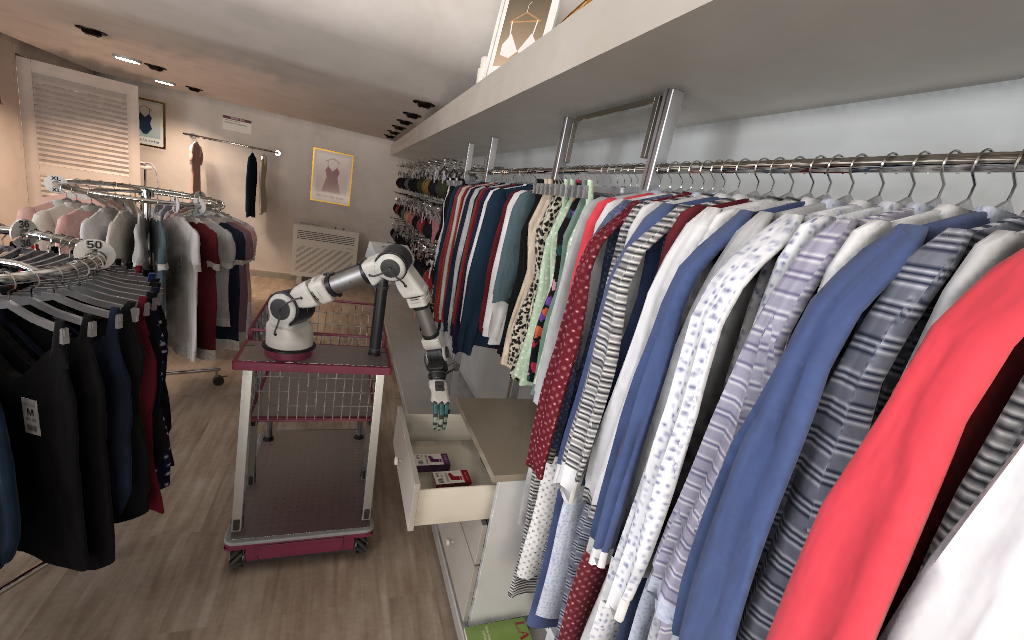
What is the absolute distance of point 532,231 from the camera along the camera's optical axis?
143.1 centimetres

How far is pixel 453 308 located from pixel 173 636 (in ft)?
5.02

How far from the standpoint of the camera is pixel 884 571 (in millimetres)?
397

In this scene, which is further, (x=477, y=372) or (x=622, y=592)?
(x=477, y=372)

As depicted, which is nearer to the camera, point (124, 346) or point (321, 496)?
point (124, 346)

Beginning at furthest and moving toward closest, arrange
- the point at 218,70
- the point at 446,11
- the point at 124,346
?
the point at 218,70, the point at 446,11, the point at 124,346

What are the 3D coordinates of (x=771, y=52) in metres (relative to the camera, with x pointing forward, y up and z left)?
(0.806, 0.501, -0.486)

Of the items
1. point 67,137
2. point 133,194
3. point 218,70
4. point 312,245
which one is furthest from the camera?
point 312,245

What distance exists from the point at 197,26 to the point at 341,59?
0.70 meters

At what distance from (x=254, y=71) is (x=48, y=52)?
2755 millimetres

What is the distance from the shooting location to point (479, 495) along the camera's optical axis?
1386 mm

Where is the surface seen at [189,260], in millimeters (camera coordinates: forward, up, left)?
(2234, 309, 1676)

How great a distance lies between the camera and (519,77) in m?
1.44

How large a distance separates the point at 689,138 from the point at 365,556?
2045 millimetres

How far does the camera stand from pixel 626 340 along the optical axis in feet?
3.04

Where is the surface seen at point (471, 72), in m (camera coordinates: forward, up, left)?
(2.314, 1.333, 0.218)

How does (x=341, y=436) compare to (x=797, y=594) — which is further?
(x=341, y=436)

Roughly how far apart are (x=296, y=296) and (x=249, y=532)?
3.118 ft

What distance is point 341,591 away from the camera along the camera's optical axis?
5.397ft

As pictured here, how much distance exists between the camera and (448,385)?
134.06 inches

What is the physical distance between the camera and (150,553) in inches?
64.83

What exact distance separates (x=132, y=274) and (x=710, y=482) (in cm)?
165.3

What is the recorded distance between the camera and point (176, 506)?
1.88 meters
